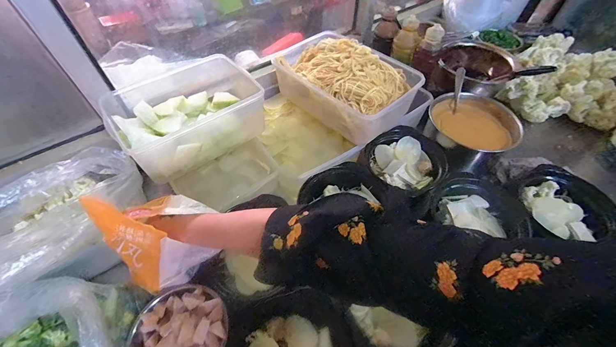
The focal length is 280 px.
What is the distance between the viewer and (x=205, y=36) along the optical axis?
1.296m

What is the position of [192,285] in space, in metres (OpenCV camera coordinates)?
(-0.180, 0.176, 0.431)

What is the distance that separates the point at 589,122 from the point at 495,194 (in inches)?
19.07

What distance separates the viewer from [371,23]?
0.803 meters

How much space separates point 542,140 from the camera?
782mm

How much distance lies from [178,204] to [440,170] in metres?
0.527

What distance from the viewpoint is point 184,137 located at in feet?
1.670

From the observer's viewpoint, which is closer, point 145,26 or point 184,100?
point 184,100

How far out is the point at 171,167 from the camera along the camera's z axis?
50.6 cm

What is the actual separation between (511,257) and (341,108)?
1.409ft

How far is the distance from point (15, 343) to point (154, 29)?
1.244 metres

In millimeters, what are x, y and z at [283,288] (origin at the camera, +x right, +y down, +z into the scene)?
(-41, 192, 459)

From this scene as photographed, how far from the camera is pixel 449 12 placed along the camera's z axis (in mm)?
972

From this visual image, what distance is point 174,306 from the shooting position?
0.402m

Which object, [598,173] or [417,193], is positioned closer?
[417,193]

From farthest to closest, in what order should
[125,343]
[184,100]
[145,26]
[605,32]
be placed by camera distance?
[605,32], [145,26], [184,100], [125,343]

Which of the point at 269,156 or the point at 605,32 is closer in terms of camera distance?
the point at 269,156

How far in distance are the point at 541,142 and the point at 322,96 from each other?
2.193ft

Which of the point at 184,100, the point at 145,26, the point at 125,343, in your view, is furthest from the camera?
the point at 145,26

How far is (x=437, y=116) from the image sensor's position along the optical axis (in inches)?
28.22

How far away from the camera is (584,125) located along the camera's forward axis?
76.8cm

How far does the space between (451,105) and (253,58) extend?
644mm

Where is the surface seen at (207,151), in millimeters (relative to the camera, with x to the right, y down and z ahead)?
(-202, -45, 551)
